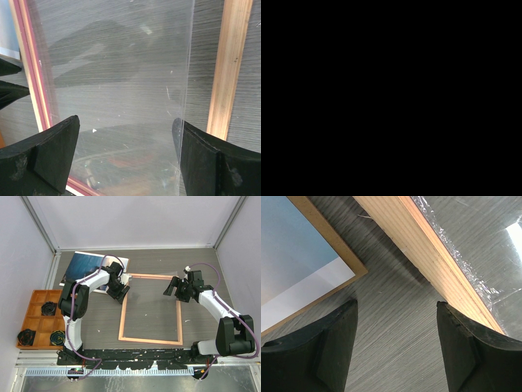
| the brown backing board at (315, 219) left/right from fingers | Left by 4.0 cm. |
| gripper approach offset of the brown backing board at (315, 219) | 0.9 cm. |
